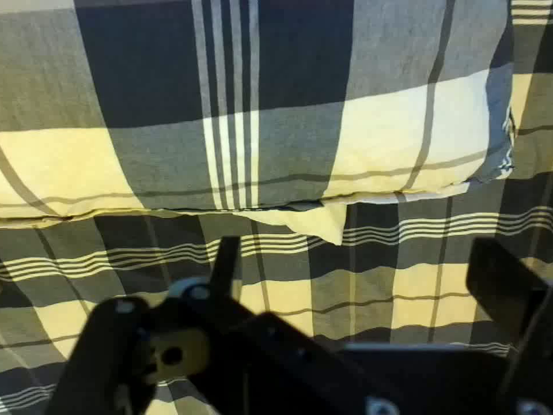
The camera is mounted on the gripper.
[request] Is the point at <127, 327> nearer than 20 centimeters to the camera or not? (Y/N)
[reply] Y.
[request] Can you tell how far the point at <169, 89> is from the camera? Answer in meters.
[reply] 0.270 meters.
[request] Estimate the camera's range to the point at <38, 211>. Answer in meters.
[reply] 0.342 meters.
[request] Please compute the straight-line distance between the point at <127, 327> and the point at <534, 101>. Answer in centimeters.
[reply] 59.9 centimeters.
